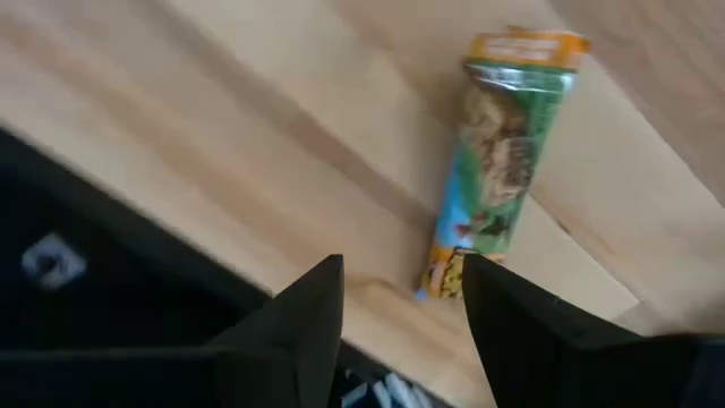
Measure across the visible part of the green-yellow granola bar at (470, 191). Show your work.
True span ≈ 11.9 cm
Opposite edges: (429, 295), (534, 32)
Span in pixels = sqrt((534 - 429)^2 + (295 - 32)^2) = 283 px
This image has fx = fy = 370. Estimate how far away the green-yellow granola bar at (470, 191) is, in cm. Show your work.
Depth = focal length * true span / span in pixels = 370 * 11.9 / 283 = 15.6 cm
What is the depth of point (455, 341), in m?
0.22
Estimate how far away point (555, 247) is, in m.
0.18
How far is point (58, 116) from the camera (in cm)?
16.1
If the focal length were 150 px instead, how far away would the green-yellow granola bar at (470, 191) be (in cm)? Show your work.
Depth = focal length * true span / span in pixels = 150 * 11.9 / 283 = 6.3 cm
